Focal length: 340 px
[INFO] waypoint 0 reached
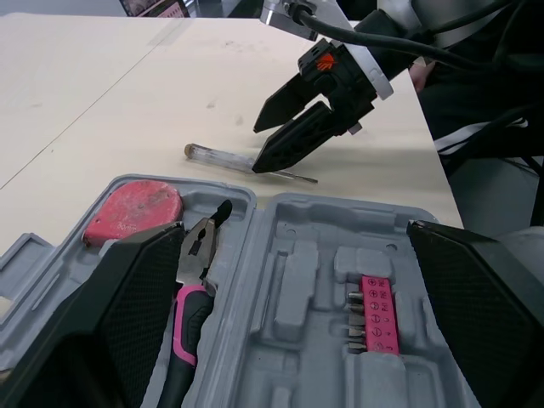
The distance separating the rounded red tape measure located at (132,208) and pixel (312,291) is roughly six inches.
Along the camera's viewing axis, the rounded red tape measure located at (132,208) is ten inches out.
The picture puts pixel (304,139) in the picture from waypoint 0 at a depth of ten inches.
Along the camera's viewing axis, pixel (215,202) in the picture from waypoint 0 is ten inches out.
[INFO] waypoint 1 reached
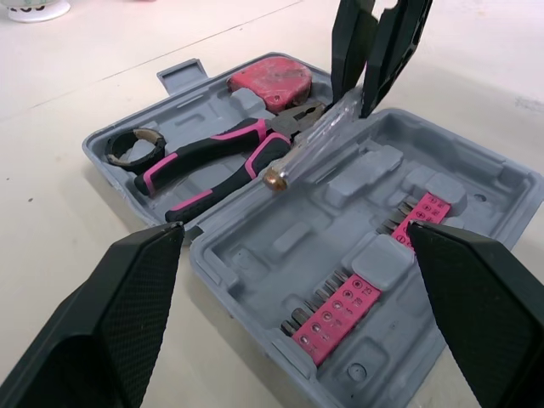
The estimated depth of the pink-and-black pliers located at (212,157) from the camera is nine inches.
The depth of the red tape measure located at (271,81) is eleven inches.
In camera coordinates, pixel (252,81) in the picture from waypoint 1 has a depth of eleven inches.
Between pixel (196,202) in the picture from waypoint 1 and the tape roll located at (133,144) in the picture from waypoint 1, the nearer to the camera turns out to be pixel (196,202) in the picture from waypoint 1.
